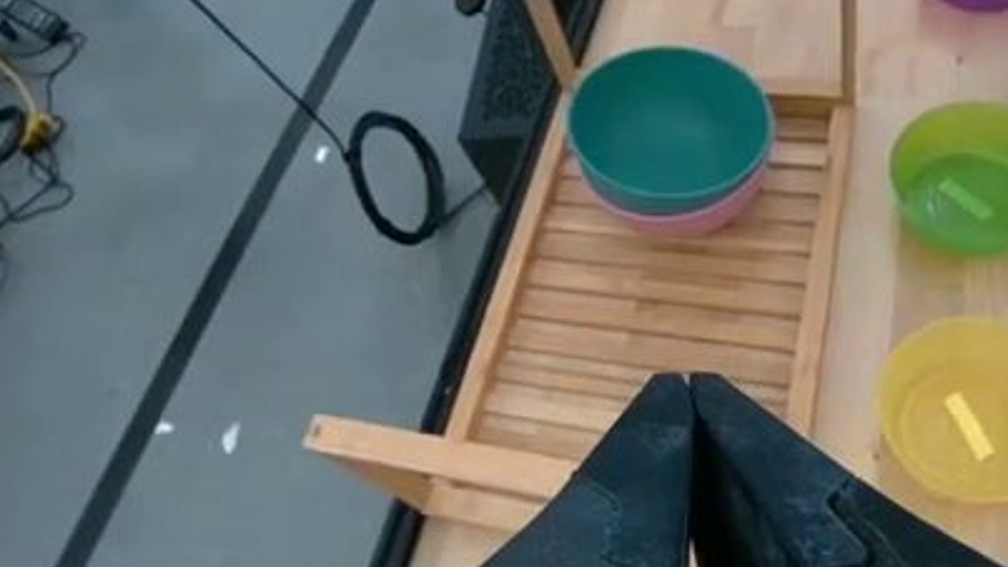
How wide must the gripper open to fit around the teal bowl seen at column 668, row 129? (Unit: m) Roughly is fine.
0.15 m
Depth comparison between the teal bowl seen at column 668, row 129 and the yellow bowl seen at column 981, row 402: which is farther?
The teal bowl
